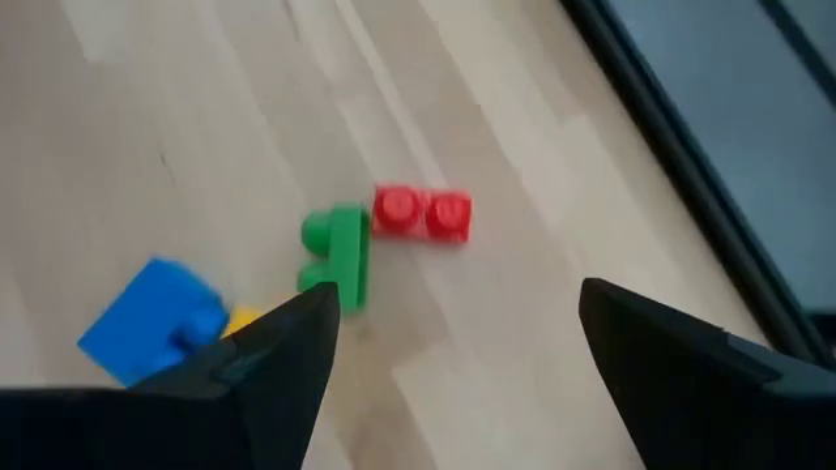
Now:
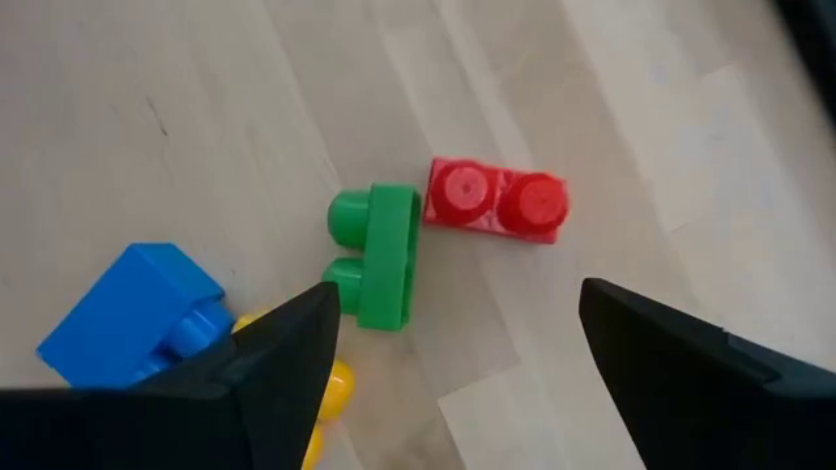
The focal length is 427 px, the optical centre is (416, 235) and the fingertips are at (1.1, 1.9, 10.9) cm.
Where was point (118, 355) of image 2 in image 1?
[142, 345]
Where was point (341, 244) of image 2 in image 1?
[312, 252]
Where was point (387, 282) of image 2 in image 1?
[346, 278]
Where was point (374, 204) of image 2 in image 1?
[334, 220]
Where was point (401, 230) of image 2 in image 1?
[354, 238]
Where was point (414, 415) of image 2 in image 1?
[374, 385]
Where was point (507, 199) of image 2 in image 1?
[431, 211]
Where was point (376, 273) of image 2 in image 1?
[337, 271]
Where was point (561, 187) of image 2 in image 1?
[464, 198]
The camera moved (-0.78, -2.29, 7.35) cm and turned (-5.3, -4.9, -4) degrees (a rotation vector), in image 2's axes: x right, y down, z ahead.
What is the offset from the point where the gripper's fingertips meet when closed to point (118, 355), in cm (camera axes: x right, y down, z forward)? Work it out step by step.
In image 1: (142, 345)
Lens distortion: small
Corrected for the turn = (142, 345) rotated by (5.3, 4.9, 4) degrees = (190, 283)
Shift in x = 190 - 118 = 72 px
Pixels from centre = 190 - 416 = -226 px
Depth = (focal length * move right - pixels from centre * move ahead) / shift = (427 * (-0.78) - (-226) * 7.35) / 72 = (-333.06 - (-1661.1)) / 72 = 1328.04 / 72 = 18.4 cm
Right of the camera ≈ -13.0 cm
Down from the camera ≈ 5.3 cm
From the fingertips = (right, down, depth) - fingertips = (-13.0, 5.3, 18.4) - (1.1, 1.9, 10.9) = (-14.1, 3.4, 7.5) cm
Would the fingertips close on that exact spot? no
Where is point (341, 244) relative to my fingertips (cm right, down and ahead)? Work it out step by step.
In image 1: (312, 252)
Lens distortion: small
Corrected for the turn = (312, 252) rotated by (5.3, 4.9, 4) degrees = (350, 207)
Shift in y = 207 - 244 = -37 px
Pixels from centre = 207 - 235 = -28 px
Depth = (focal length * move down - pixels from centre * move ahead) / shift = (427 * (-2.29) - (-28) * 7.35) / (-37) = (-977.83 - (-205.8)) / (-37) = -772.03 / (-37) = 20.9 cm
Right of the camera = (x - centre x) * depth / focal length = (341 - 416) * 20.9 / 427 = -3.7 cm
Down from the camera = (y - centre y) * depth / focal length = (244 - 235) * 20.9 / 427 = 0.4 cm
From the fingertips = (right, down, depth) - fingertips = (-3.7, 0.4, 20.9) - (1.1, 1.9, 10.9) = (-4.8, -1.5, 10.0) cm
Would the fingertips close on that exact spot? no
